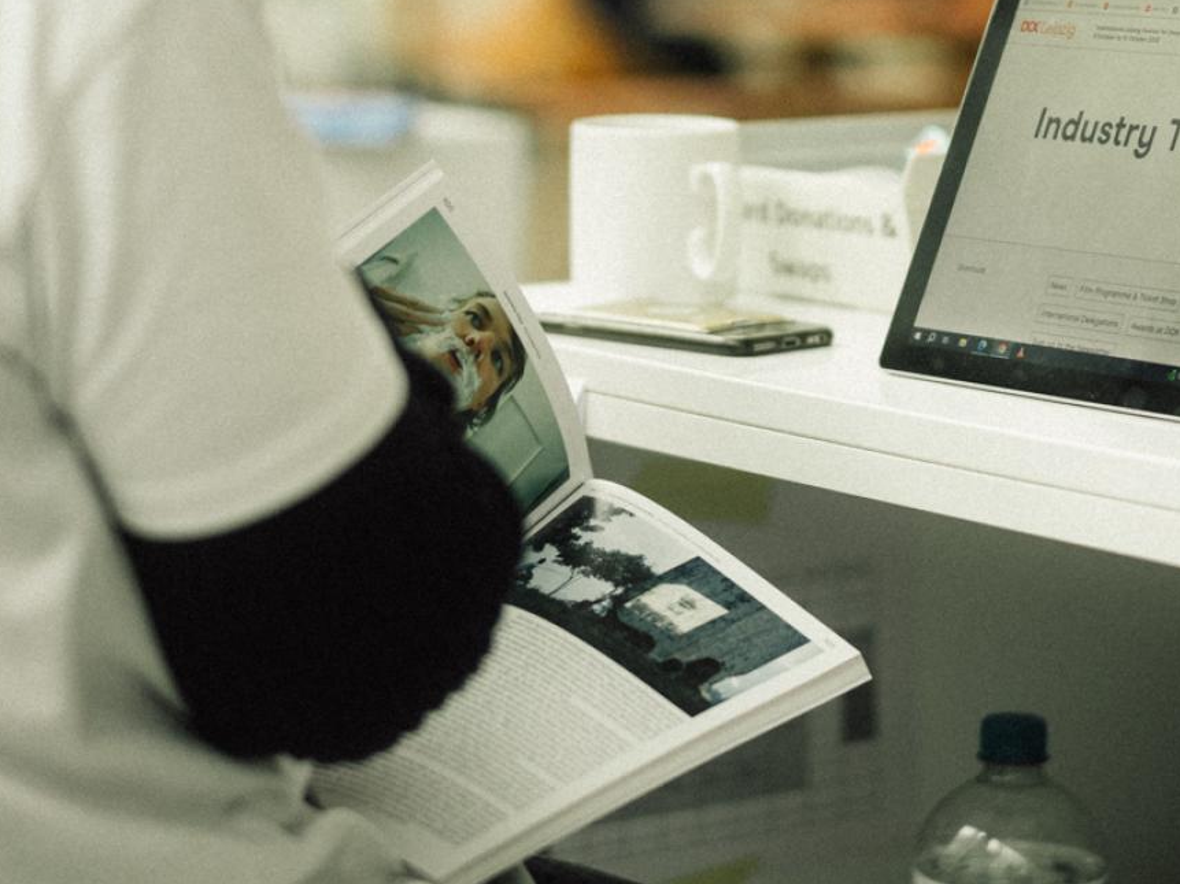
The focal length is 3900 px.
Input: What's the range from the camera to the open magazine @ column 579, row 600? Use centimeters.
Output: 182.0
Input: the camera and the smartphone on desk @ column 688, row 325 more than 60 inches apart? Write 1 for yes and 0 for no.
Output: 1
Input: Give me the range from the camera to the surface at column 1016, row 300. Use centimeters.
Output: 184.2
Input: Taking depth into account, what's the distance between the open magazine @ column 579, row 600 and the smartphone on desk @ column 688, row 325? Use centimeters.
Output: 20.8
